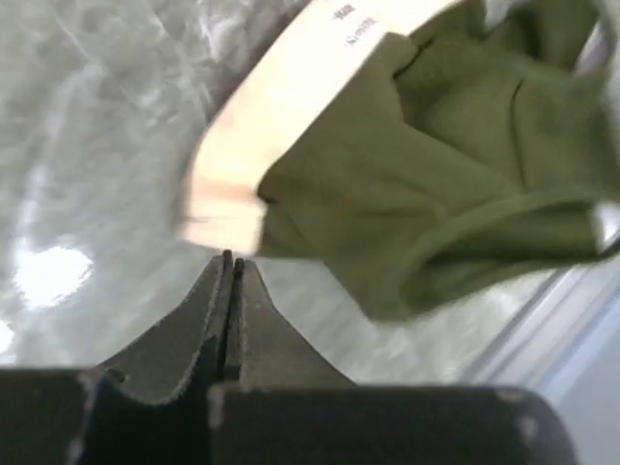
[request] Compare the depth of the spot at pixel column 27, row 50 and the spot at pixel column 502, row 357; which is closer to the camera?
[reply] Looks like the spot at pixel column 27, row 50.
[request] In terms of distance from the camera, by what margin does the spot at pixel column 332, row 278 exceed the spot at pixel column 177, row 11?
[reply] Depth difference is 8.1cm.
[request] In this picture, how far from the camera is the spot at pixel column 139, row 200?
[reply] Roughly 27.1cm.
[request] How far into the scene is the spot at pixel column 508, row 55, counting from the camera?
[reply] That's 31.7cm.
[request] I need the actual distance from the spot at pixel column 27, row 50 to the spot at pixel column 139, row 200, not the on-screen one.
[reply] About 8.2cm apart.
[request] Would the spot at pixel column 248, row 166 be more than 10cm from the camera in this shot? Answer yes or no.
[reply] yes
